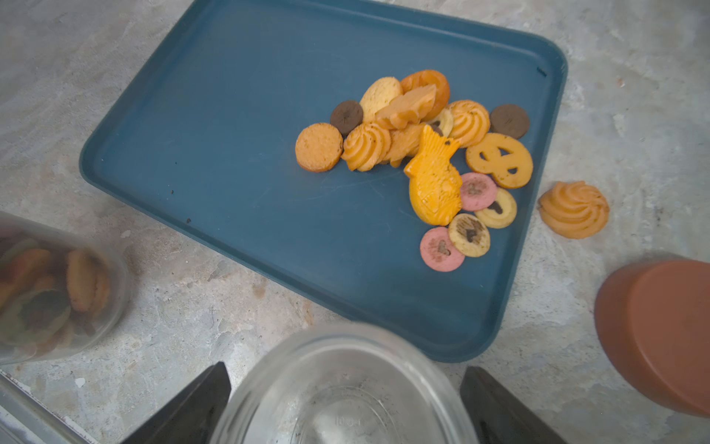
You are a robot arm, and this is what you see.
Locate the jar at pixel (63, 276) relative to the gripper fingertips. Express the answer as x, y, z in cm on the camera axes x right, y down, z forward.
-18.6, -2.6, 6.9

